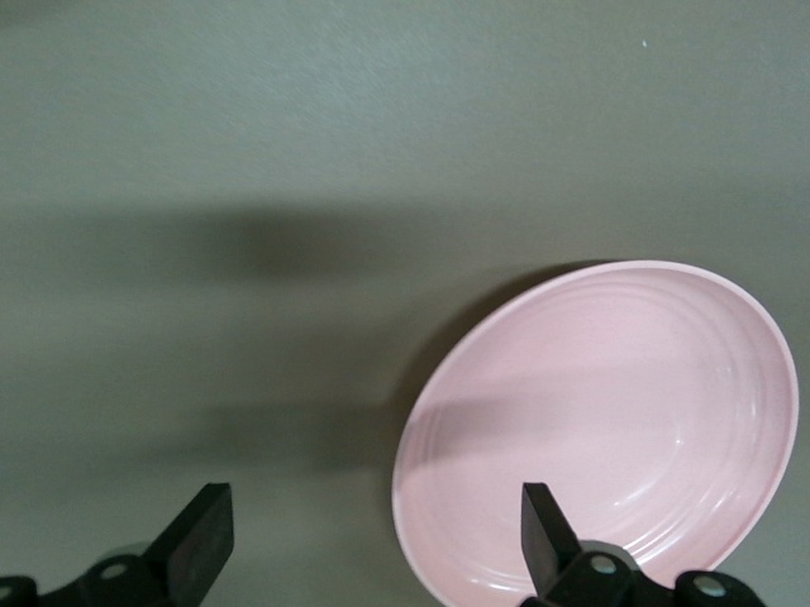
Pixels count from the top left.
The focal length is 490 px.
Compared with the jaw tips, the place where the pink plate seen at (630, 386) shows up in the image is higher.
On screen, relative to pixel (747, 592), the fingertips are higher.
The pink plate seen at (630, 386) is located 141 mm from the end effector's fingertips.
